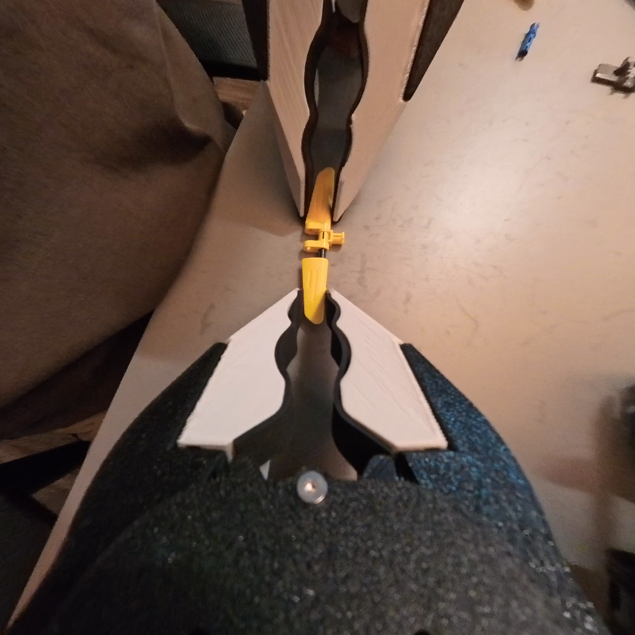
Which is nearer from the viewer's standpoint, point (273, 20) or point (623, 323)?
point (273, 20)

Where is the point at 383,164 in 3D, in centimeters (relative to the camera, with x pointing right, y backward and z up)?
(4.3, -17.3, 9.9)

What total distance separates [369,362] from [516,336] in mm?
106

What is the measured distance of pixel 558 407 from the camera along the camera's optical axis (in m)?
0.134

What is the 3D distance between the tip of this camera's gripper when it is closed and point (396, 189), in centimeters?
8.5

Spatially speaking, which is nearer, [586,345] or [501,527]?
[501,527]

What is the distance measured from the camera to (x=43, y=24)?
0.097m

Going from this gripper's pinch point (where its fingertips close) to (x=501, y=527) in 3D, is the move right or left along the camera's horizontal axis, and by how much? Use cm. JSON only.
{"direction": "right", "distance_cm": 3.5}

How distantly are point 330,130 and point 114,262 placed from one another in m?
0.156

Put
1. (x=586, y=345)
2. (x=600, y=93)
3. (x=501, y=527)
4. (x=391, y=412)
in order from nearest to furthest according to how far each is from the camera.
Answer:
(x=501, y=527) < (x=391, y=412) < (x=586, y=345) < (x=600, y=93)

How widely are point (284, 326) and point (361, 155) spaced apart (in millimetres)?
99

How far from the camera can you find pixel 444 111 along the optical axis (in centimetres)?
17.8

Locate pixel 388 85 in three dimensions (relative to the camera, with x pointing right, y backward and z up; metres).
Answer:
(0.032, -0.119, 0.104)

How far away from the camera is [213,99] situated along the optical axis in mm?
190

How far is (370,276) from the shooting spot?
0.157 meters

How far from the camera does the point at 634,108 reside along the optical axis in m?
0.167

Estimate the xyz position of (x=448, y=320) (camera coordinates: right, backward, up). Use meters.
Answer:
(0.073, -0.148, -0.002)

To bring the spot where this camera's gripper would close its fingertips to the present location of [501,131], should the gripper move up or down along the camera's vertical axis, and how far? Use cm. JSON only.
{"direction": "up", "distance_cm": 10.5}

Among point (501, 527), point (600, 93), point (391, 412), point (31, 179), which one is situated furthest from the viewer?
point (600, 93)

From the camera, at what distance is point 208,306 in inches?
6.32

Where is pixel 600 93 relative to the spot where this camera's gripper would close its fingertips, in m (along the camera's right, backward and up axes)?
(0.181, -0.018, 0.129)

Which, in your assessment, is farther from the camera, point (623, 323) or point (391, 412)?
point (623, 323)

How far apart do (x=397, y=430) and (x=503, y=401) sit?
104 millimetres

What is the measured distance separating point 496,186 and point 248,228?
0.156 metres

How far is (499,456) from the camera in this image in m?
0.061

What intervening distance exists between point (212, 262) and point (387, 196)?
0.385ft

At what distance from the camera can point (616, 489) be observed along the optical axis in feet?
0.407
